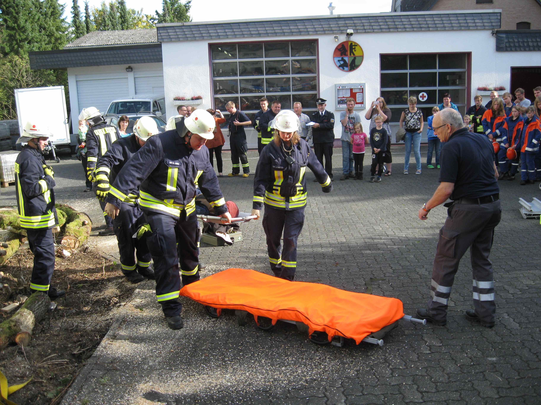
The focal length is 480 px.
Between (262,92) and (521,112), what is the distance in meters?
9.69

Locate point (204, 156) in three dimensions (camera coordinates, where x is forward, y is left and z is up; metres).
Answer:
(5.00, 0.68, 0.47)

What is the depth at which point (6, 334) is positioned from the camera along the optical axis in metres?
4.54

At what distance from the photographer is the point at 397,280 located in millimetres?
5551

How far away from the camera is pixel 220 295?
4.66 metres

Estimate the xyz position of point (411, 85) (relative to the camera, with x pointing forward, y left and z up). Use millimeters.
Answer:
(18469, -5407, 4500)

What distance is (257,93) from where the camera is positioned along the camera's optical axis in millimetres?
18484

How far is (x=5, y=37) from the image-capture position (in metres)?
35.8

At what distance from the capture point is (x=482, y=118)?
1235cm

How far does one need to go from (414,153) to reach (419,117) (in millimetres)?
1317

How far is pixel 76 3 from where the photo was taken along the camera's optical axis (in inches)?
2007

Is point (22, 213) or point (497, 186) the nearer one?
point (497, 186)

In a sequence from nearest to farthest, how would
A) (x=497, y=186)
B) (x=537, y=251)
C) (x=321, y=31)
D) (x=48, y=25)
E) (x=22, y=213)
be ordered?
(x=497, y=186) → (x=22, y=213) → (x=537, y=251) → (x=321, y=31) → (x=48, y=25)

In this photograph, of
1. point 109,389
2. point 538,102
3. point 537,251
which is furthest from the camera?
point 538,102

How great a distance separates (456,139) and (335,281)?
220 cm

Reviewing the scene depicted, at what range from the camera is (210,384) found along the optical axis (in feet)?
12.0

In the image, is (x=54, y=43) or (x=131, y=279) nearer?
(x=131, y=279)

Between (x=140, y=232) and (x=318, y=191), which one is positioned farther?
(x=318, y=191)

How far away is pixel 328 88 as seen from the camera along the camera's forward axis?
17906mm

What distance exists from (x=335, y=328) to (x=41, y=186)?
361cm

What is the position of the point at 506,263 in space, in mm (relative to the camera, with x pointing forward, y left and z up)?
(5922, -2898, -750)

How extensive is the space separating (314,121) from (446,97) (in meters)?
3.51

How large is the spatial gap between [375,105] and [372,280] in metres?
7.82
